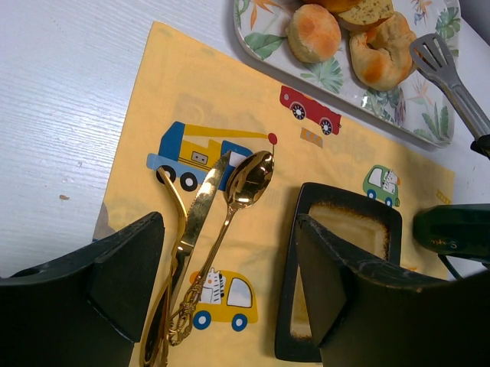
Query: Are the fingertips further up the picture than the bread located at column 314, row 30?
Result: No
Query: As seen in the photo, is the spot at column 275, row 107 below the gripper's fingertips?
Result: No
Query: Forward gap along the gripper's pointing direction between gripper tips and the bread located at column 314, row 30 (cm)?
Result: 26.3 cm
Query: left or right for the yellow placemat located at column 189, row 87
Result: Left
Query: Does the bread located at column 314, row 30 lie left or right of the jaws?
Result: Right
